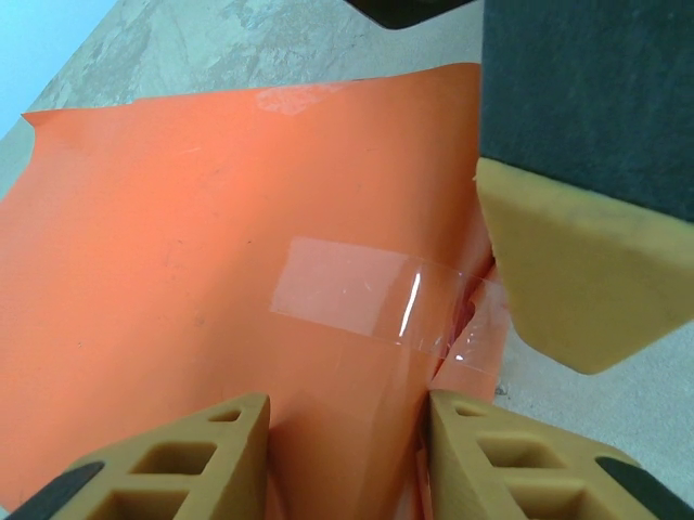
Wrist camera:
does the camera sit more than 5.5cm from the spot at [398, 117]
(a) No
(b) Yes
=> b
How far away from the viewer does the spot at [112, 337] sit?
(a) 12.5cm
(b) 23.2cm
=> a
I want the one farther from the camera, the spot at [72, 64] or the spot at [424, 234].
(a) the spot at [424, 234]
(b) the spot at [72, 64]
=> b
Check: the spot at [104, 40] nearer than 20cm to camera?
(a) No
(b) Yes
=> a
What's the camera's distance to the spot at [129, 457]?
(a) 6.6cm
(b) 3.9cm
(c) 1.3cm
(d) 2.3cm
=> a
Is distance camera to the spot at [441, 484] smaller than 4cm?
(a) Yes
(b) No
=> b
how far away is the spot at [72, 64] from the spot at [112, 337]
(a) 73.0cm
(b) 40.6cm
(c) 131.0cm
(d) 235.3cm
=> b
